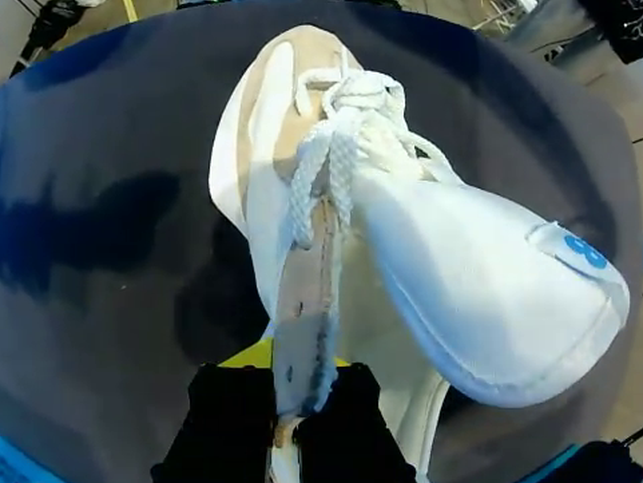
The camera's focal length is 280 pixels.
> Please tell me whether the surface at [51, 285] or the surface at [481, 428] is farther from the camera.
surface at [481, 428]
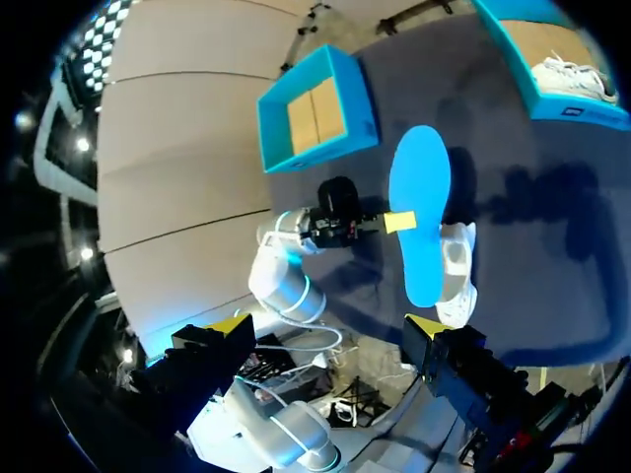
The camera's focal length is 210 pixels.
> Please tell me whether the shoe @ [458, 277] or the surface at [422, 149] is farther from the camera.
shoe @ [458, 277]
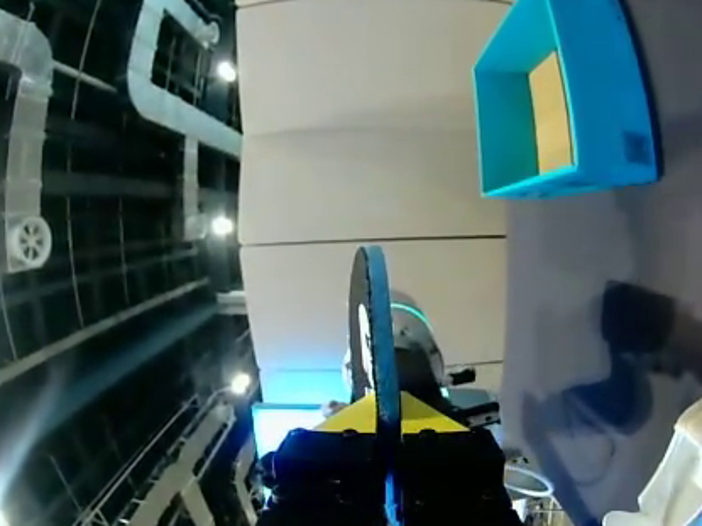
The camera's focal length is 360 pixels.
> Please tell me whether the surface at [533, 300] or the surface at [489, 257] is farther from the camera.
surface at [489, 257]
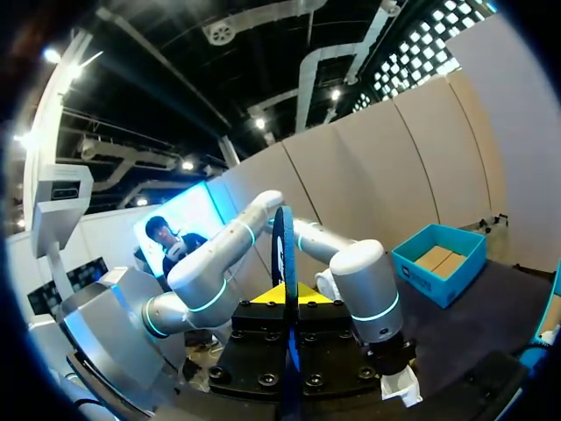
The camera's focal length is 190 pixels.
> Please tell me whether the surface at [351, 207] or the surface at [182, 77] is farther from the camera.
surface at [182, 77]
